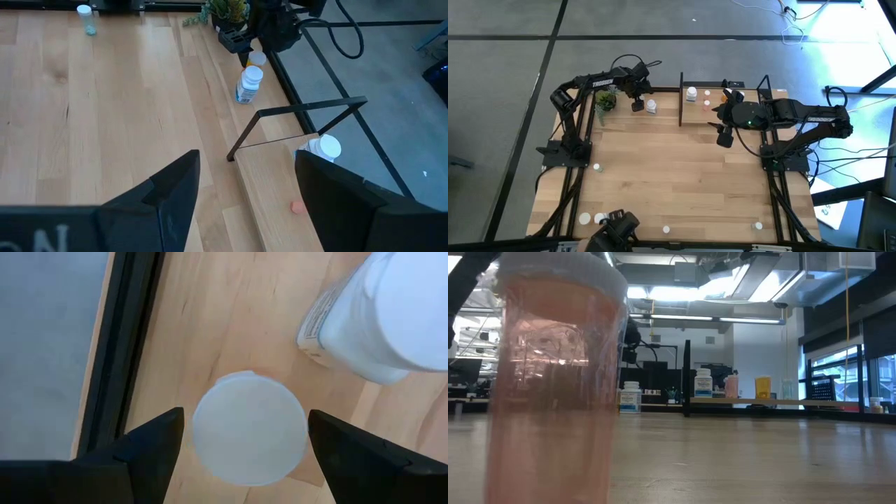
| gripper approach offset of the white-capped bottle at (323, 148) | 233 millimeters |
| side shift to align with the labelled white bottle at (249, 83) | Right by 43 millimeters |
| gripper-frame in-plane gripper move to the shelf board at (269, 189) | Right by 71 millimeters, down by 191 millimeters |
